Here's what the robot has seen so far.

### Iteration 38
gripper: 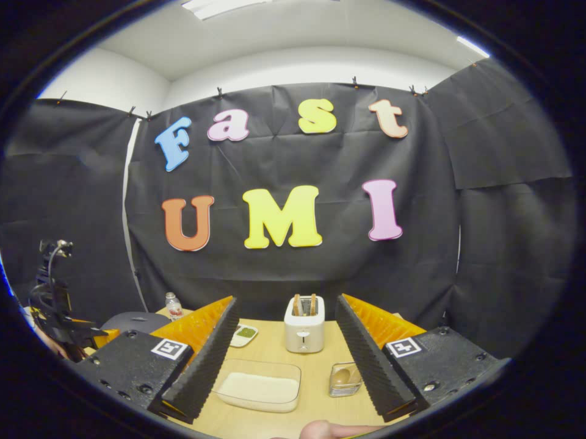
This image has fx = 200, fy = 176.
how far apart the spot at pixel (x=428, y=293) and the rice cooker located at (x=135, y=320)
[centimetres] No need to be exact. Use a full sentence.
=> The vector from the spot at pixel (x=428, y=293) to the rice cooker located at (x=135, y=320) has a length of 122 centimeters.
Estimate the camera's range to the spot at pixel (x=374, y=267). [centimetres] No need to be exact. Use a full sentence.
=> From the lens, the spot at pixel (x=374, y=267) is about 82 centimeters away.
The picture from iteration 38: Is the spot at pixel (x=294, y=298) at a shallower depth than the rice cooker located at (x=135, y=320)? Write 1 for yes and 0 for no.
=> 0

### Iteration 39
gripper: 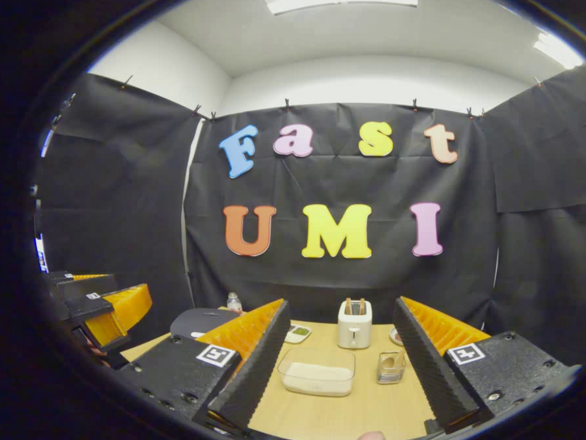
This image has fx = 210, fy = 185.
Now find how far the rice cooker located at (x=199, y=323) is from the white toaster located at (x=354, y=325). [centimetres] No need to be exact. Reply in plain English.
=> Straight-line distance, the white toaster located at (x=354, y=325) to the rice cooker located at (x=199, y=323): 52 centimeters.
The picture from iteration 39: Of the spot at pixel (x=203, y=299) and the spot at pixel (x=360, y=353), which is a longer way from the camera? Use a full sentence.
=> Comparing the spot at pixel (x=360, y=353) and the spot at pixel (x=203, y=299), the more distant object is the spot at pixel (x=203, y=299).
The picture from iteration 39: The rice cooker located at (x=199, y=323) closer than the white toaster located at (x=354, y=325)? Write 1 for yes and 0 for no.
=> 1
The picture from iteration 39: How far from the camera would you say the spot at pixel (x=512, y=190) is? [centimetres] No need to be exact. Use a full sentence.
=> The z-distance from the camera to the spot at pixel (x=512, y=190) is 67 centimeters.
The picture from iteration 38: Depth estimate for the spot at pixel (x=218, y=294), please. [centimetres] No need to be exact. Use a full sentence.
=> The depth of the spot at pixel (x=218, y=294) is 85 centimeters.
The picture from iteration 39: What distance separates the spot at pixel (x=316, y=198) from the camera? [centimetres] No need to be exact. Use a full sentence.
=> The scene depth at the spot at pixel (x=316, y=198) is 113 centimeters.
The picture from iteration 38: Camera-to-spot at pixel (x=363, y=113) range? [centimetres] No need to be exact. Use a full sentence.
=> Relative to the camera, the spot at pixel (x=363, y=113) sits at a depth of 95 centimeters.
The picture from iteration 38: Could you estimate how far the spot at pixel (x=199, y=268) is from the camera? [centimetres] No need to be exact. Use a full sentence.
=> The distance between the lens and the spot at pixel (x=199, y=268) is 86 centimeters.
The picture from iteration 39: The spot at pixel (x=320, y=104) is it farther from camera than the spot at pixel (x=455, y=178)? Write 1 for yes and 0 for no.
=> 1
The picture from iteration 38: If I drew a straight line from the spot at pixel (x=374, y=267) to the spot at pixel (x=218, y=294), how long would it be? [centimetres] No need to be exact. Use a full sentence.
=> The spot at pixel (x=374, y=267) and the spot at pixel (x=218, y=294) sit about 76 centimeters from each other.
